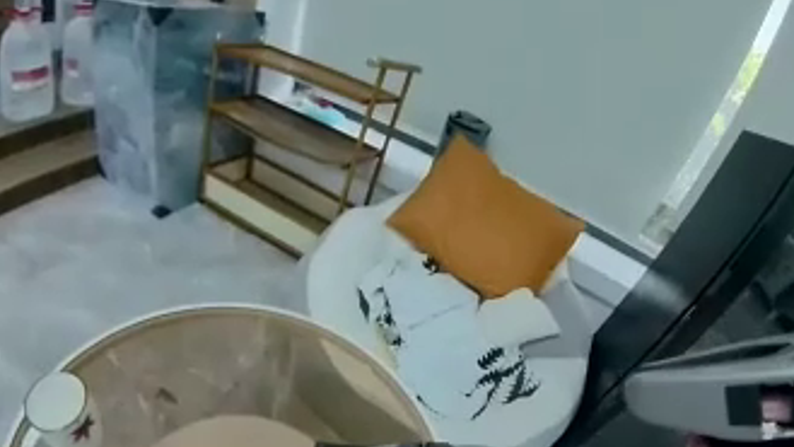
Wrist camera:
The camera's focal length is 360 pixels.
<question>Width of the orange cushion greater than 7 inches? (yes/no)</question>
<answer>yes</answer>
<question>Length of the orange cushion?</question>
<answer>20.5 inches</answer>
